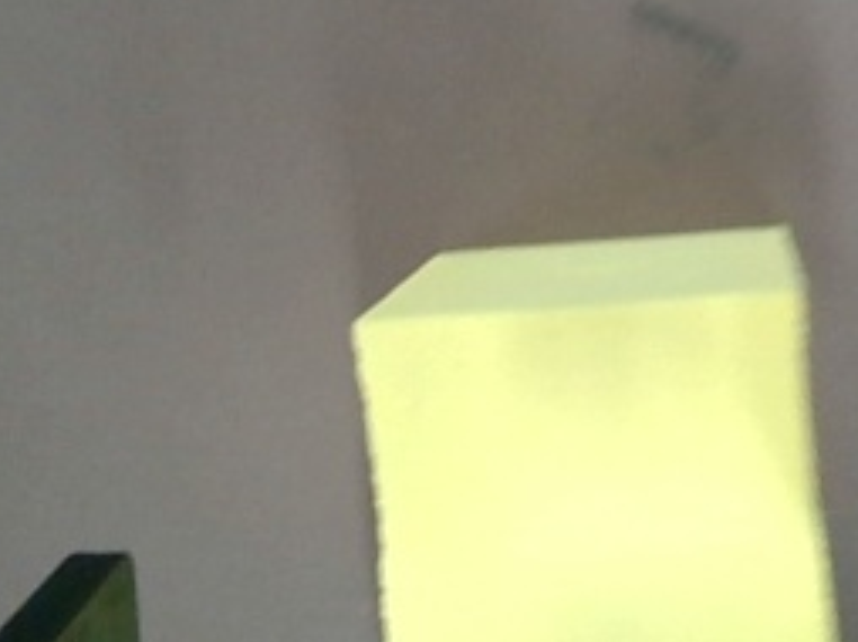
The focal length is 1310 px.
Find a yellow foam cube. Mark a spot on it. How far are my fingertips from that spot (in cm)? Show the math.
Where the fingertips would meet: pixel (523, 634), depth ≈ 16.4 cm
Yellow foam cube: pixel (589, 410), depth ≈ 17.5 cm
Forward = object depth - fingertip depth = 17.5 - 16.4 = 1.1 cm
Right of the fingertips ≈ 0.8 cm
Down from the fingertips ≈ -2.6 cm
Distance = sqrt(forward^2 + right^2 + down^2) = sqrt(1.1^2 + 0.8^2 + (-2.6)^2) = 2.9 cm
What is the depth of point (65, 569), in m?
0.143
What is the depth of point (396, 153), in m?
0.237
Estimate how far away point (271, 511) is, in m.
0.244
